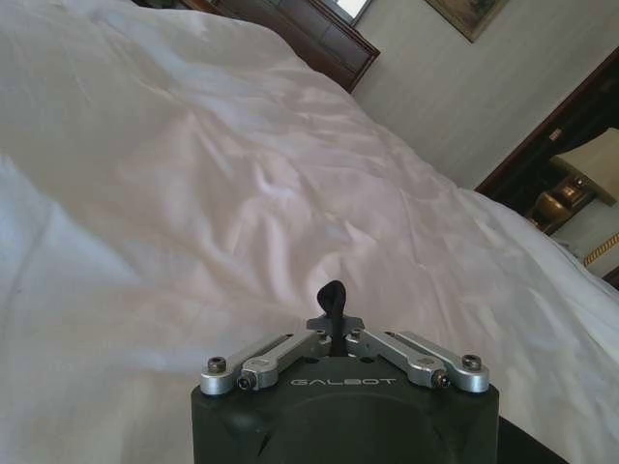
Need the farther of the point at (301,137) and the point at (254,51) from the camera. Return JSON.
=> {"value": "point at (254,51)"}
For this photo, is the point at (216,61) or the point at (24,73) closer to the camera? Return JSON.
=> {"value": "point at (24,73)"}
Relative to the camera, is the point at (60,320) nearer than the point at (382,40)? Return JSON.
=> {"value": true}
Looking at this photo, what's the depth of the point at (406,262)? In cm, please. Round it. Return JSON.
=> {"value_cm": 40}
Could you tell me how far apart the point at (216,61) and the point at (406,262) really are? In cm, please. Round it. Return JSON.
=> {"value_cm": 41}
